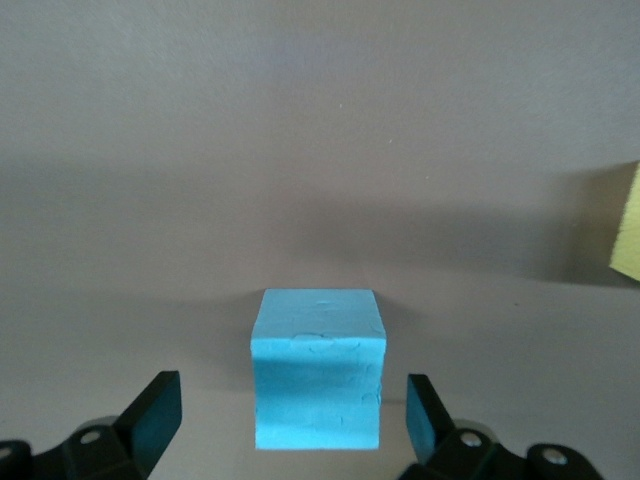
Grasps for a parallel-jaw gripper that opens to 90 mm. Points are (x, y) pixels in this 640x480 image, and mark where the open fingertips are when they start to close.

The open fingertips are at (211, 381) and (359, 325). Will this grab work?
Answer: No

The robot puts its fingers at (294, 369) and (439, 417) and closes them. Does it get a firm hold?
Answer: No

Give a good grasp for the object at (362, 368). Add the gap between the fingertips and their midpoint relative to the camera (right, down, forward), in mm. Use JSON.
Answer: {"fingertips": [[243, 359], [393, 360]], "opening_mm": 79, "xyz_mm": [-2, 63, 205]}

